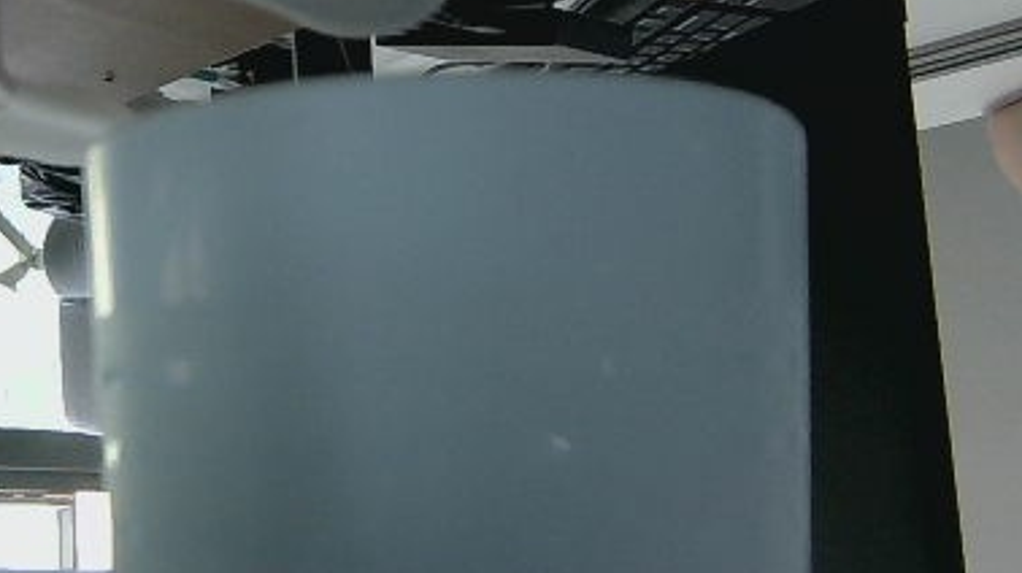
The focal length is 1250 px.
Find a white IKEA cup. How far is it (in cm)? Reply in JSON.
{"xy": [455, 344], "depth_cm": 10.9}
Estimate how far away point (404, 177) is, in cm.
11.1
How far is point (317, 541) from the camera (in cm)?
11.0
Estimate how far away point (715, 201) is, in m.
0.120
